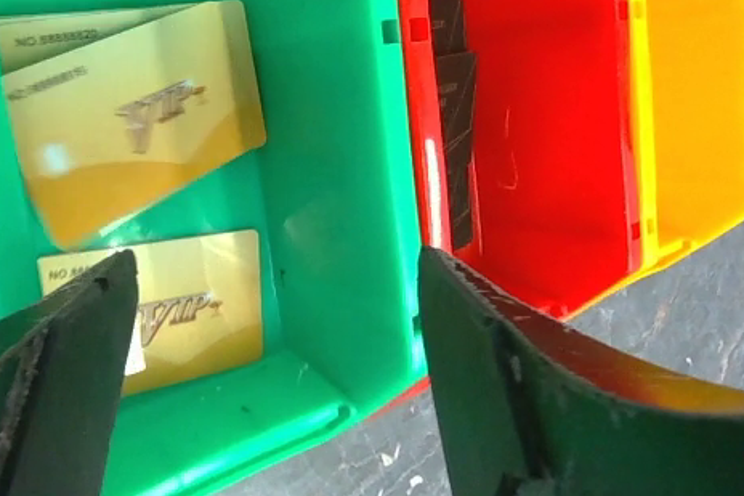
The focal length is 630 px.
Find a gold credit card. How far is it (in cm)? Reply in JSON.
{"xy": [29, 40], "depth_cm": 19.0}
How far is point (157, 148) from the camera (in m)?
0.214
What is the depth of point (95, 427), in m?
0.113
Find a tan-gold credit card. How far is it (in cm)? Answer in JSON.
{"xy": [137, 113], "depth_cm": 20.9}
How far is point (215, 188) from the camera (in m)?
0.238
